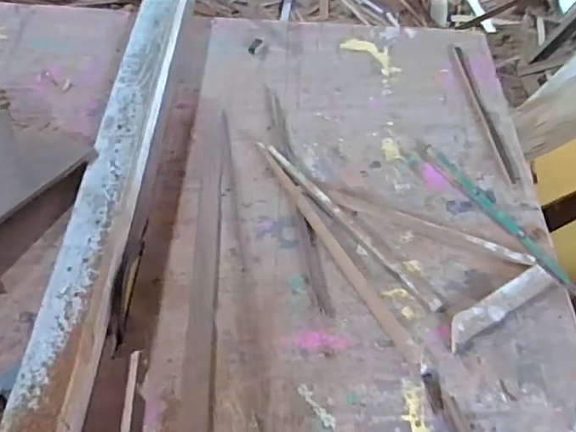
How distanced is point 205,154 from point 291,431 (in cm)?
49.4

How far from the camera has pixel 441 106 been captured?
42.25 inches

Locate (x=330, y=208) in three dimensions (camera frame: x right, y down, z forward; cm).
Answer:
(6.9, -1.2, 87.9)

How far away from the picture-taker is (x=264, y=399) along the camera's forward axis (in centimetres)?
70.9

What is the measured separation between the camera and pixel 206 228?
2.767 feet

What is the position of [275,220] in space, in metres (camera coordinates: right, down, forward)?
(-0.020, 0.008, 0.890)

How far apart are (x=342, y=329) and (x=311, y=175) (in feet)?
0.968

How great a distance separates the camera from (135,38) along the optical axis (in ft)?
3.773

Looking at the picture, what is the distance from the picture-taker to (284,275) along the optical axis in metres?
0.827

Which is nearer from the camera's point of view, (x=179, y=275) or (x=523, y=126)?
(x=179, y=275)

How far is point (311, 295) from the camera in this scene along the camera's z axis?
0.807 meters

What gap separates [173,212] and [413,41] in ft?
2.241

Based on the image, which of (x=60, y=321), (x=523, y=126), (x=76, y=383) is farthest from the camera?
(x=523, y=126)

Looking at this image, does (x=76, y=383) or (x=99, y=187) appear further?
(x=99, y=187)

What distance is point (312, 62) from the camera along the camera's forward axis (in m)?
1.165

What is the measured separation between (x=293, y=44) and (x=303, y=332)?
699 millimetres

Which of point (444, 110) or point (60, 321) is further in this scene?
point (444, 110)

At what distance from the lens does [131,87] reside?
1.055 m

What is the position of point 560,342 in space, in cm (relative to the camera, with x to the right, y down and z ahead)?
(38.7, 18.0, 75.4)

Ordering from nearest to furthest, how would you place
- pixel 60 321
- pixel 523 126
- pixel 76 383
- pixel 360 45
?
pixel 76 383
pixel 60 321
pixel 360 45
pixel 523 126

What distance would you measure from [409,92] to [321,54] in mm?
219

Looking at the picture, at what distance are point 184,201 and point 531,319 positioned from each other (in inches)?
22.17

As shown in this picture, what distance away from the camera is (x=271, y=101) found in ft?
3.508
